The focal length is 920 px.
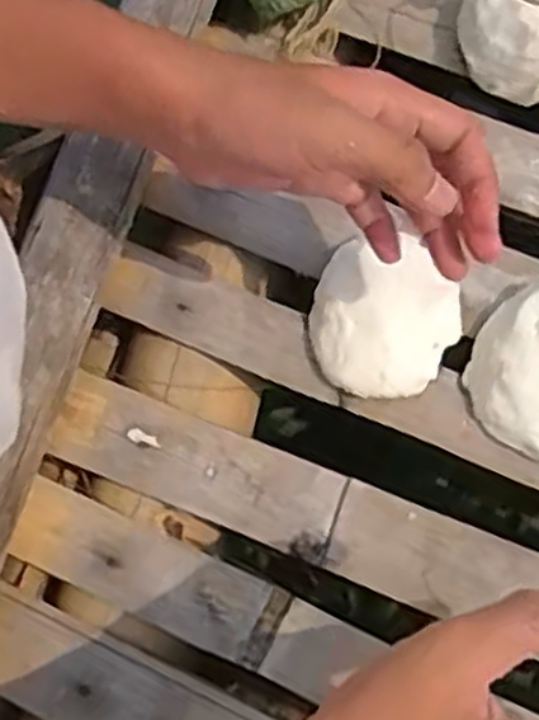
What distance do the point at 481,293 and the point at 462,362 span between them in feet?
0.132

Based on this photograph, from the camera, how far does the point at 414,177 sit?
1.151 ft

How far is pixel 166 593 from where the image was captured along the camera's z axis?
497 millimetres

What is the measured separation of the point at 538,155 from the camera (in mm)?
533

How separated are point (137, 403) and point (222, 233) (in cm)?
11.1

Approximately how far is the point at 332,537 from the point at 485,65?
0.936 ft

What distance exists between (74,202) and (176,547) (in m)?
0.192

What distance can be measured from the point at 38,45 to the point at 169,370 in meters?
0.216

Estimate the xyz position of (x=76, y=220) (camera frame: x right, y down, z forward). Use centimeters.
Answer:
(-10.2, -7.5, 48.8)

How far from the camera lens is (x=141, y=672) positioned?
49.4cm

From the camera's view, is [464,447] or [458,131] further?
[464,447]

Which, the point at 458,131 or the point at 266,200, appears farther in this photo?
the point at 266,200

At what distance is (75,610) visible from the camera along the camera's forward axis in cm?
50.7

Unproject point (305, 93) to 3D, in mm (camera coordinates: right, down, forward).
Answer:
(14, -105, 352)

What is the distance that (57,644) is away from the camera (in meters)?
0.499

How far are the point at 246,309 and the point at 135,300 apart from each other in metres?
0.065

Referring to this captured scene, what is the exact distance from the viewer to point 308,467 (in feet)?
1.672

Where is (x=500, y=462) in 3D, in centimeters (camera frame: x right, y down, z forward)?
(12.5, 5.4, 50.2)

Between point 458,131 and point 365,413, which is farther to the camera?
point 365,413

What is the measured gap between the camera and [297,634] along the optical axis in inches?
19.16

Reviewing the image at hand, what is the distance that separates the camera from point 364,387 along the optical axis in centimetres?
50.1
